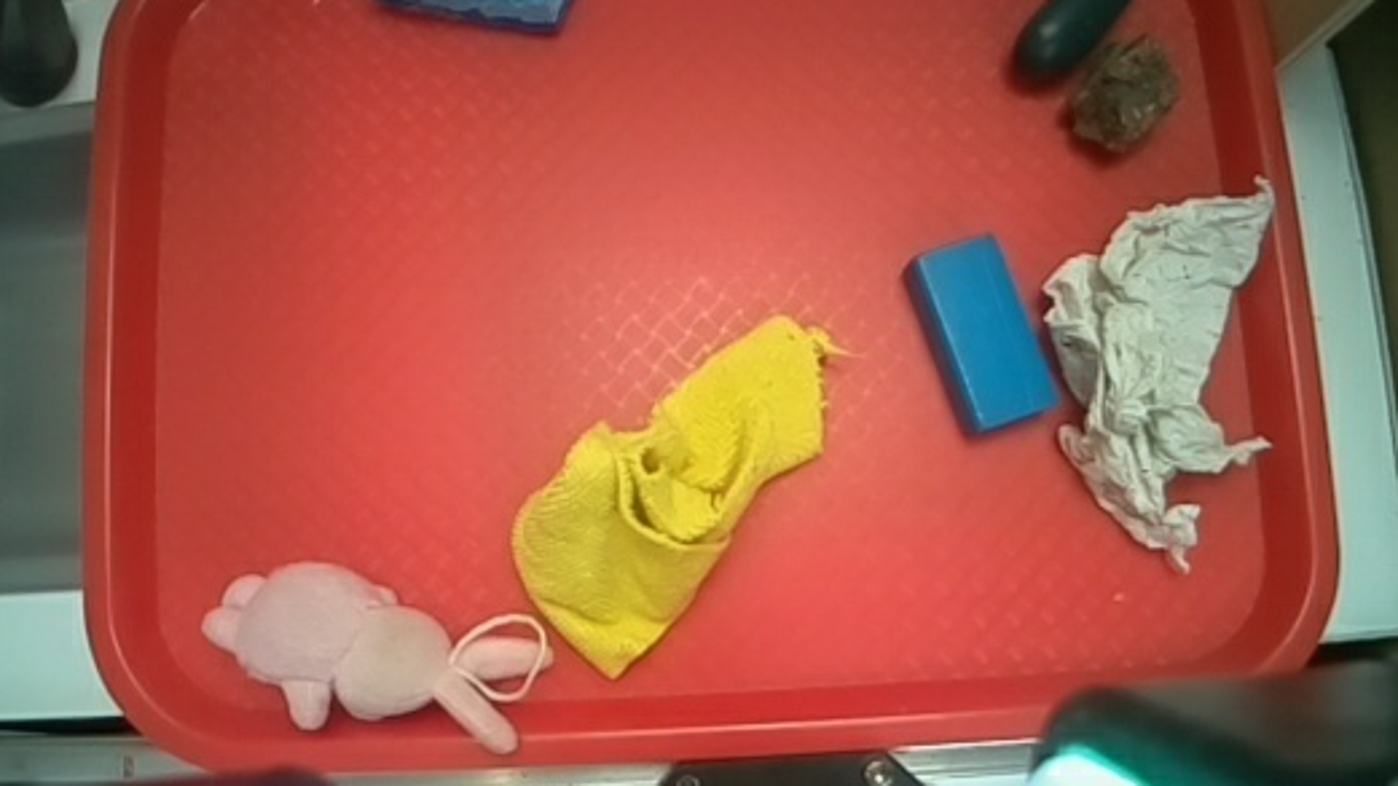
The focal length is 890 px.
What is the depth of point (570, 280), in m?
0.31
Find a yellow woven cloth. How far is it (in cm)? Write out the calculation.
Pixel: (666, 500)
Opposite edges: (550, 622), (802, 326)
Size in the image = √((802 − 550)² + (622 − 326)²) = 389 px
True size ≈ 12.9 cm
Depth = focal length × true size / size in the image = 890 × 12.9 / 389 = 29.5 cm
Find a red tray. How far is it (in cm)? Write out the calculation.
Pixel: (307, 256)
Opposite edges: (86, 347), (1303, 285)
Size in the image = √((1303 − 86)² + (347 − 285)²) = 1219 px
True size ≈ 41.4 cm
Depth = focal length × true size / size in the image = 890 × 41.4 / 1219 = 30.2 cm
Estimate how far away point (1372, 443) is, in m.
0.31
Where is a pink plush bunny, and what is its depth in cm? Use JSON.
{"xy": [344, 642], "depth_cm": 27.5}
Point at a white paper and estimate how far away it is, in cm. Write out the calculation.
Pixel: (1155, 360)
Opposite edges: (1152, 547), (1160, 204)
Size in the image = √((1160 − 1152)² + (547 − 204)²) = 343 px
True size ≈ 11.9 cm
Depth = focal length × true size / size in the image = 890 × 11.9 / 343 = 30.9 cm
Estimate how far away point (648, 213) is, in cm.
31.0
